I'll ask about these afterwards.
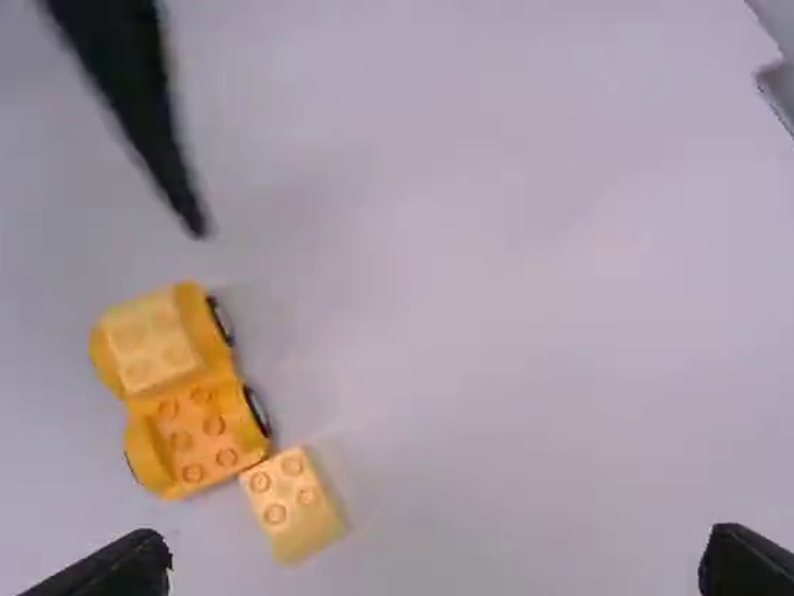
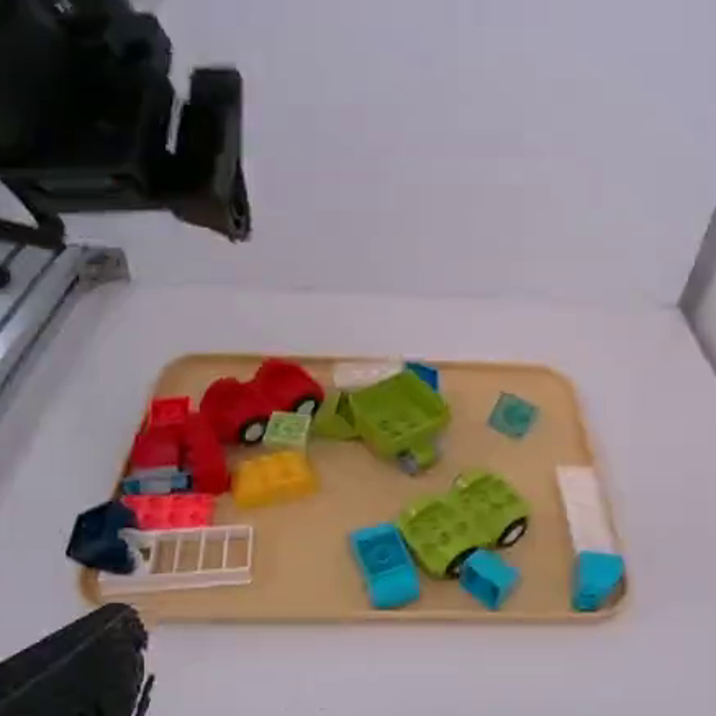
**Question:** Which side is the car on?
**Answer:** right

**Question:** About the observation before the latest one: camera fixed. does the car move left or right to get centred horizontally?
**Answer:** right

